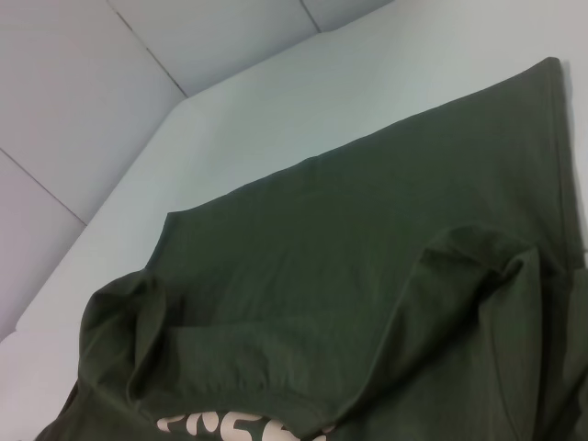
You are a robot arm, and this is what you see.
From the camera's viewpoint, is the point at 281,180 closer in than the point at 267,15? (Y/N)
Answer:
Y
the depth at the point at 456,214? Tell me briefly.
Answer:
44.3 cm or so.
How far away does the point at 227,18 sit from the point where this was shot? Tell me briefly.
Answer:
The depth is 102.3 cm.
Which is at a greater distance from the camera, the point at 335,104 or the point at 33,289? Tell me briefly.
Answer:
The point at 33,289, it's more distant.
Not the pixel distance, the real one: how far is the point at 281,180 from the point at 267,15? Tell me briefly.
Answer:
Best guess: 44.9 cm.
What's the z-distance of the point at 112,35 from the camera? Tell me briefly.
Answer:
About 109.4 cm from the camera.
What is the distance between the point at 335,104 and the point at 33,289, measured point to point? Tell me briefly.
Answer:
approx 58.9 cm
